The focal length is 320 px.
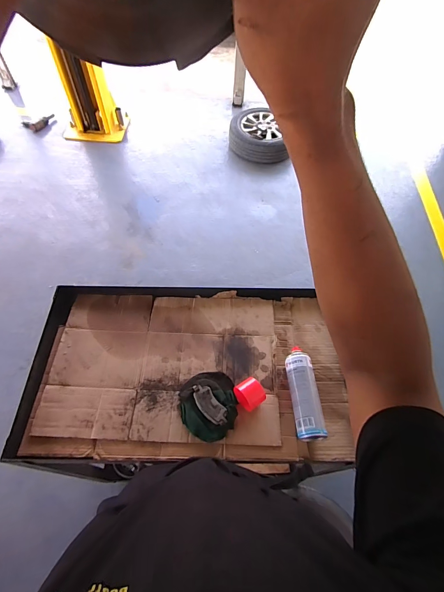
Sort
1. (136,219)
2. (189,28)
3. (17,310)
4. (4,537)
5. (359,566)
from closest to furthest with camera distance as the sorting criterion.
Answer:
(359,566) → (189,28) → (4,537) → (17,310) → (136,219)

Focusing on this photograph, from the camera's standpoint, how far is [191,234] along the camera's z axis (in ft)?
6.970

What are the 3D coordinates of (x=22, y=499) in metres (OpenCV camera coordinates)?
(-0.874, 0.890, 1.419)

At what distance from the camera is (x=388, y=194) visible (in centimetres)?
234.5

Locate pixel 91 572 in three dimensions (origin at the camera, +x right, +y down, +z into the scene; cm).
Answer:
(-10.9, 23.1, 27.0)

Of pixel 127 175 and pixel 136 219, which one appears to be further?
pixel 127 175

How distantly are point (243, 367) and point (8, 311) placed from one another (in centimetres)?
155.4

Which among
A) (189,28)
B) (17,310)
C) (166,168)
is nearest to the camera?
(189,28)

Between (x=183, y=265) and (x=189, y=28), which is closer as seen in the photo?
(x=189, y=28)

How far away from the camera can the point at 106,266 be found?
201.9 cm

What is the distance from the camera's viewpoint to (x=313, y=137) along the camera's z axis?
0.206 m

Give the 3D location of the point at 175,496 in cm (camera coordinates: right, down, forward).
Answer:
(-6.1, 26.3, 42.5)

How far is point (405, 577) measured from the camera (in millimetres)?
212

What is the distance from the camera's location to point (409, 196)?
2402 millimetres

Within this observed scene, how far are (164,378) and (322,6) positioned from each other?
0.782 m

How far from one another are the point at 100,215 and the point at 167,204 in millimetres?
475

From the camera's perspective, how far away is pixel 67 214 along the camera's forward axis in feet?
7.340

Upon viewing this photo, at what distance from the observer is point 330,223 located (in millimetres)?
244

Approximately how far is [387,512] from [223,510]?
19.2 cm

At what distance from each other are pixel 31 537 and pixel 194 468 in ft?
4.465

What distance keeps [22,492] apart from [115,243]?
4.583 feet

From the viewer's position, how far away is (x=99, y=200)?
235.7 cm

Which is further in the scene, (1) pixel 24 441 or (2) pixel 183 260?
(2) pixel 183 260
